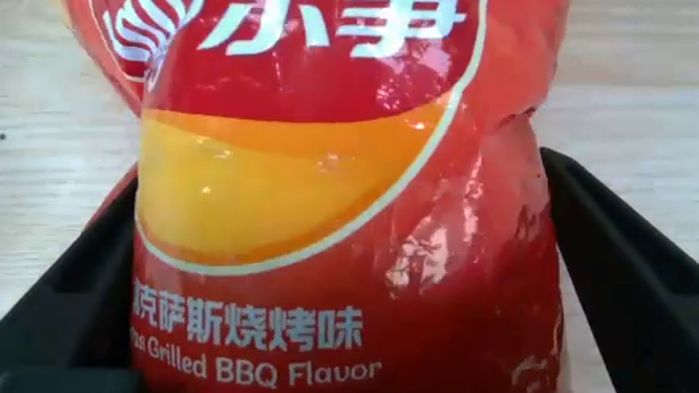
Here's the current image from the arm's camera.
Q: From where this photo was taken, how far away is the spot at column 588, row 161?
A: ~14.1 centimeters.
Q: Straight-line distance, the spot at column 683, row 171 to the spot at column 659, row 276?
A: ~7.6 centimeters.
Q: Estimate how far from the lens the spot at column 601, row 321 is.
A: ~9.2 centimeters.
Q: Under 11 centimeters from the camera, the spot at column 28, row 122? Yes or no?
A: No.
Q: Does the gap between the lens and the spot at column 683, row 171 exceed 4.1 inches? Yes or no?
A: Yes.
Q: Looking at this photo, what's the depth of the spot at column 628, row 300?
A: ~8.3 centimeters.
